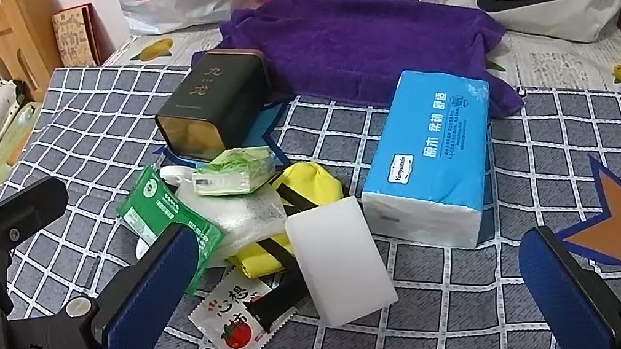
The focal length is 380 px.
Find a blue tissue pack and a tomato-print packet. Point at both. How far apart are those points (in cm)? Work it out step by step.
Blue tissue pack: pixel (428, 158), depth ≈ 27.8 cm
Tomato-print packet: pixel (232, 324), depth ≈ 23.9 cm
Difference in the image plane ≈ 19.0 cm
Depth difference = 27.8 − 23.9 = 3.9 cm
Distance = √(difference in the image plane² + depth difference²) = √(19.0² + 3.9²) = 19.4 cm
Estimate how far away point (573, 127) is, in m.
0.363
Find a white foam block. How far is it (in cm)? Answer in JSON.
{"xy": [339, 260], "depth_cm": 23.8}
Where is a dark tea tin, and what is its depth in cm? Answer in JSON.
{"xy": [213, 106], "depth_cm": 34.1}
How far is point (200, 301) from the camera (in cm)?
25.4
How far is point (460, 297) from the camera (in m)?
0.249
